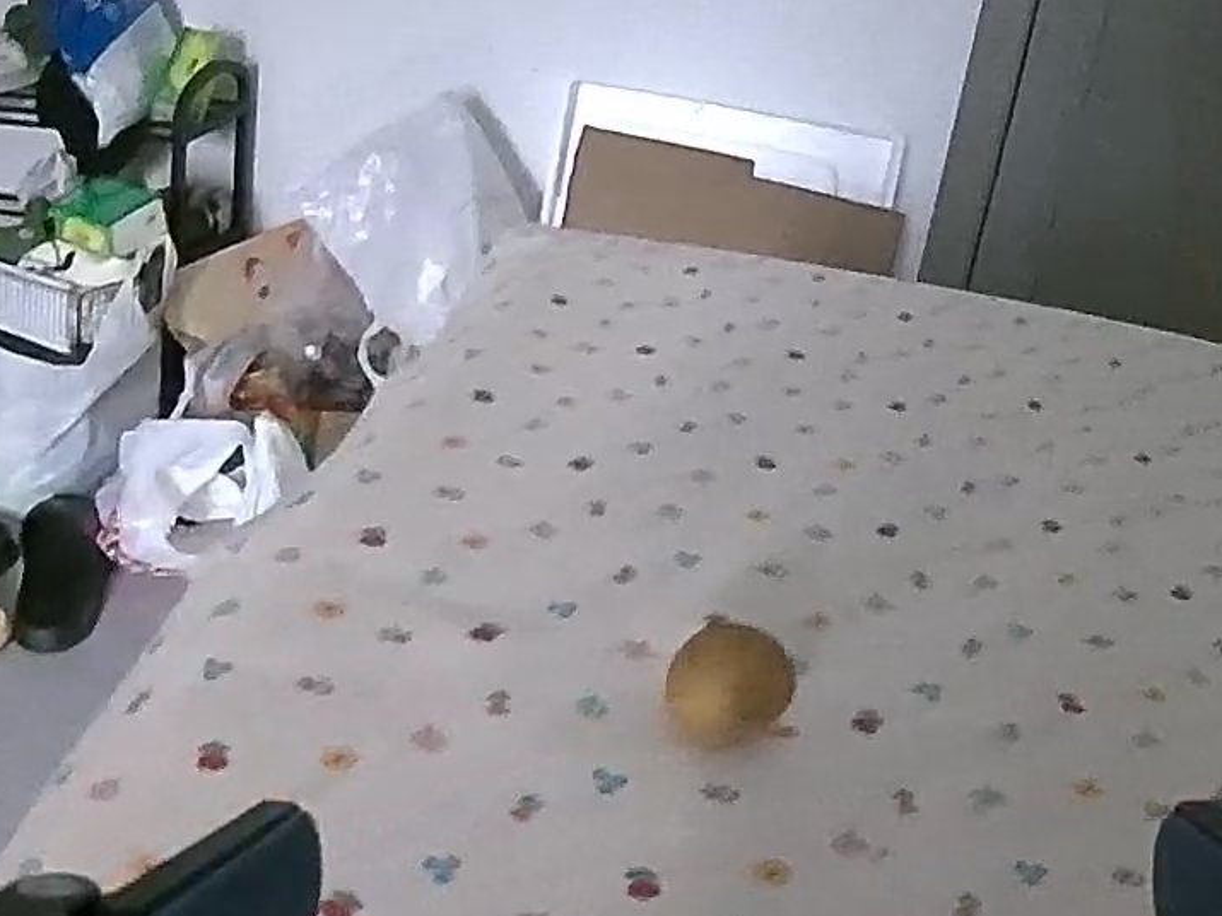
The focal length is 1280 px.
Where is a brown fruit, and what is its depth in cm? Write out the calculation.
Location: (728, 681)
Edges: (708, 751), (748, 625)
Apparent size = √((748 − 708)² + (751 − 625)²) = 132 px
Physical size ≈ 2.8 cm
Distance = focal length × physical size ÷ apparent size = 1280 × 2.8 ÷ 132 = 27.2 cm
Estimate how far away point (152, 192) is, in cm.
153.3
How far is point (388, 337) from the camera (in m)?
1.58
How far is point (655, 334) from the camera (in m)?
0.45
